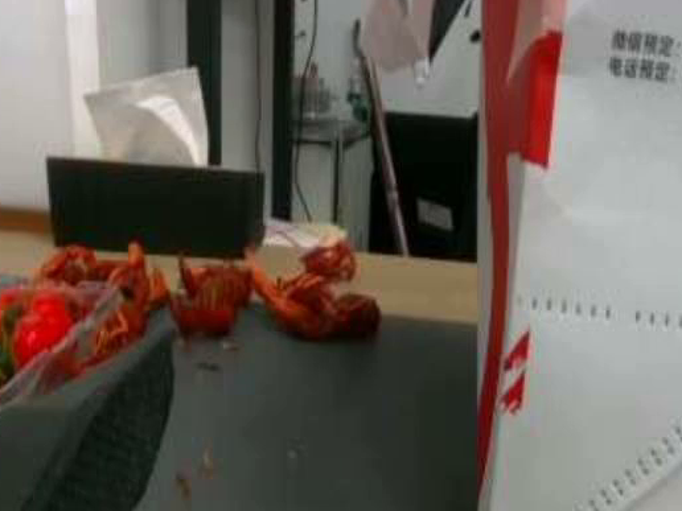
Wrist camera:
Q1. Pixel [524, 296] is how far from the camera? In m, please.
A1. 0.204 m

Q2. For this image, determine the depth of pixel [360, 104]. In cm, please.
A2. 248.7 cm

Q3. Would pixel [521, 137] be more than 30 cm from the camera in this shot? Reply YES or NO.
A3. NO

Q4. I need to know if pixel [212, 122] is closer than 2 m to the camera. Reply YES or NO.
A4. YES

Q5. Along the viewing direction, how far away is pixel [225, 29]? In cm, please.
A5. 107.8 cm

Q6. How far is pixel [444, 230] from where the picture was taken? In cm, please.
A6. 275.8 cm

